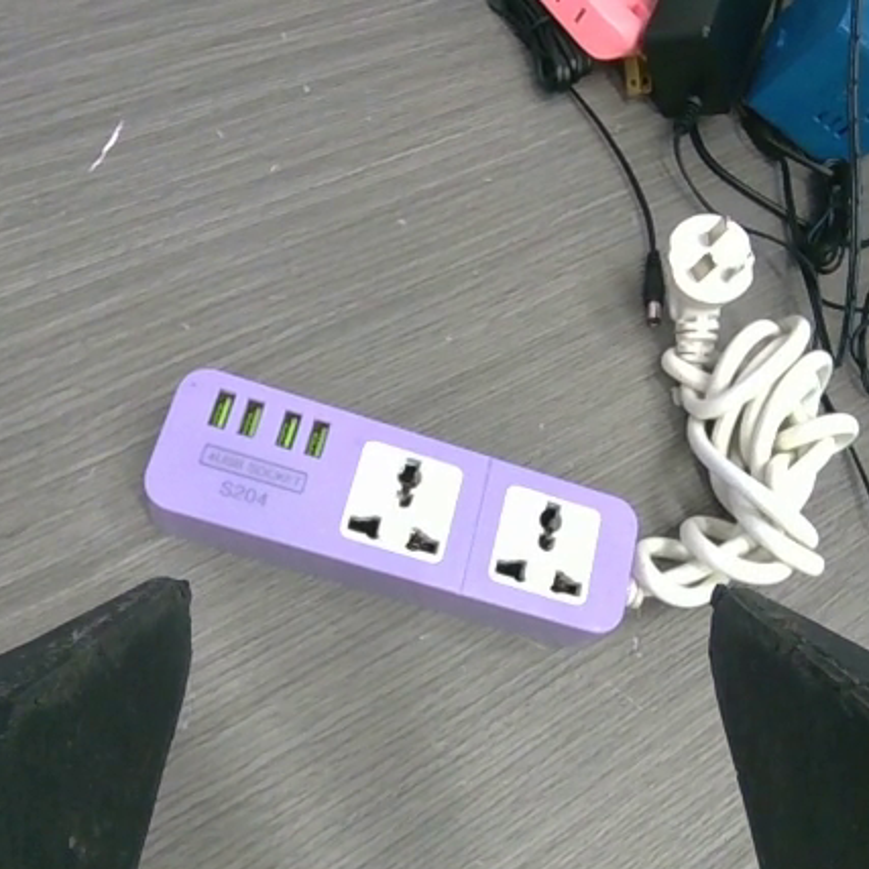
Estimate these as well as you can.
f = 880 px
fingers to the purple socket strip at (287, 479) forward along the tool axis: 98 millimeters
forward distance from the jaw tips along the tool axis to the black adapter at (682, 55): 295 millimeters
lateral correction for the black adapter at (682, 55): right by 95 millimeters
